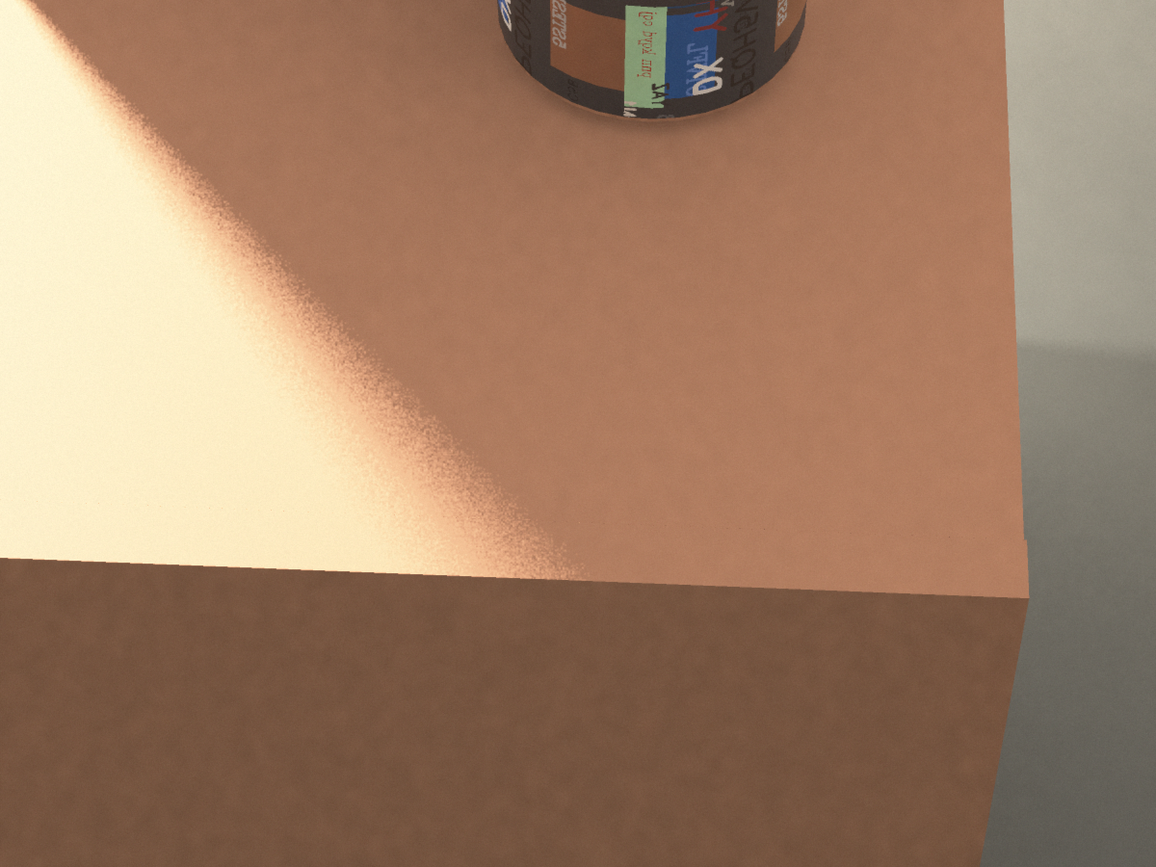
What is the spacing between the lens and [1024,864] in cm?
117.1

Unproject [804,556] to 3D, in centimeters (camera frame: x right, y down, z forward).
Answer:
(4.3, 2.3, 66.5)

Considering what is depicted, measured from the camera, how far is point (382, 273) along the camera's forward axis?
2.322 feet

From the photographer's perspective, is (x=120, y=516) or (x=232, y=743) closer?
(x=120, y=516)

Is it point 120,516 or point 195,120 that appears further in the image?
point 195,120

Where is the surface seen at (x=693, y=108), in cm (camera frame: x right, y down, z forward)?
(2.4, -6.8, 72.6)

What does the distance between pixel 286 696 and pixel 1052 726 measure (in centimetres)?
55.5

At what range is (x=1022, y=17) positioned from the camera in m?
1.41

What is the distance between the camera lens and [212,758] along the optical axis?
2.357 ft

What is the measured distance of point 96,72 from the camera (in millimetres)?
741

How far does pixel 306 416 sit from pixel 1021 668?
1.900 feet

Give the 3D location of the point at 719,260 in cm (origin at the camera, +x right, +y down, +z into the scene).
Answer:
(2.9, -3.5, 71.0)

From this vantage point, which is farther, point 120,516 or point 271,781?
point 271,781

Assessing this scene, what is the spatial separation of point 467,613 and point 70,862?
0.443ft

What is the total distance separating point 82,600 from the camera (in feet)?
2.21

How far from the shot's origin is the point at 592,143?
72.9 centimetres

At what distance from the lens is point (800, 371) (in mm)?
693

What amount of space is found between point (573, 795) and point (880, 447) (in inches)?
4.06

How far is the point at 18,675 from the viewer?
2.286 feet

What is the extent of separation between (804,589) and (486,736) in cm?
8.3

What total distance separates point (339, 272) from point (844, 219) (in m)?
0.10
